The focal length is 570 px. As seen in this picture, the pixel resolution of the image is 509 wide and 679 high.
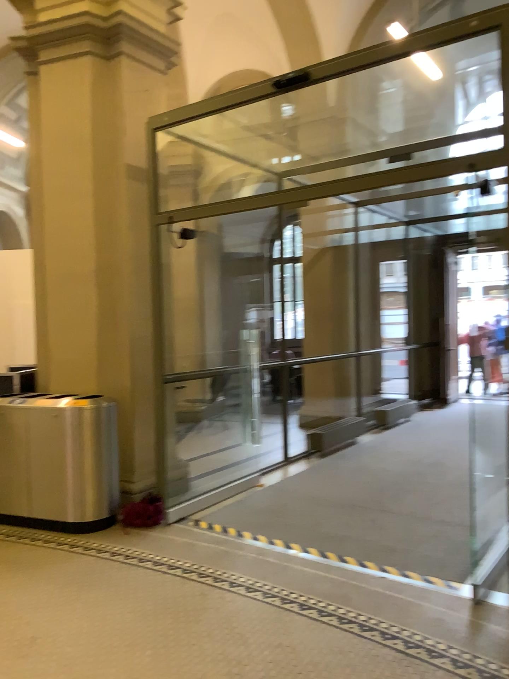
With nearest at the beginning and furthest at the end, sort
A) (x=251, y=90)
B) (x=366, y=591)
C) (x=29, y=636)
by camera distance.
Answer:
(x=29, y=636), (x=366, y=591), (x=251, y=90)

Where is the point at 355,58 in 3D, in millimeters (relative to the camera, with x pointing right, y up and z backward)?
(624, 1748, -3543)

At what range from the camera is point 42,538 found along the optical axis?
4223mm

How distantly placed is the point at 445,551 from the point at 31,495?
10.2ft

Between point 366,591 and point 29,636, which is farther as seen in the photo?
point 366,591

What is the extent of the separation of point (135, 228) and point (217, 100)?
4.35 ft

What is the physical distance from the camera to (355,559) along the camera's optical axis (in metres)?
3.72

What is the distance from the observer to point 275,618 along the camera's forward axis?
2.99 metres

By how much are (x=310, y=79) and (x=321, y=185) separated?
72cm

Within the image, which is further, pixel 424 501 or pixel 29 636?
pixel 424 501

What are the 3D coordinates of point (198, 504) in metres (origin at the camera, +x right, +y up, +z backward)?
(-0.50, -1.45, -4.94)

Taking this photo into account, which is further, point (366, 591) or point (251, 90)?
point (251, 90)

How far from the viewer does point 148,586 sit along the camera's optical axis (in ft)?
11.1

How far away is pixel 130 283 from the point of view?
496 centimetres

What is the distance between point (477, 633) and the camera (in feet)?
9.29

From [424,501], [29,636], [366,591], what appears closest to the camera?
[29,636]

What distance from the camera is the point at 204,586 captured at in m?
3.37

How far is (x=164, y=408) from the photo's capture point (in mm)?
4730

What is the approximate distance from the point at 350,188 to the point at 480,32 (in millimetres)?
1098

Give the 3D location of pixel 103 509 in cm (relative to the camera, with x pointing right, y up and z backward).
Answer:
(-119, -135, -444)

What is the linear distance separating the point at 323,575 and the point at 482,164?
8.50ft

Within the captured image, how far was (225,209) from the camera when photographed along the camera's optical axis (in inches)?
169

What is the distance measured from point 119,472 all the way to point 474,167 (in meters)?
3.68
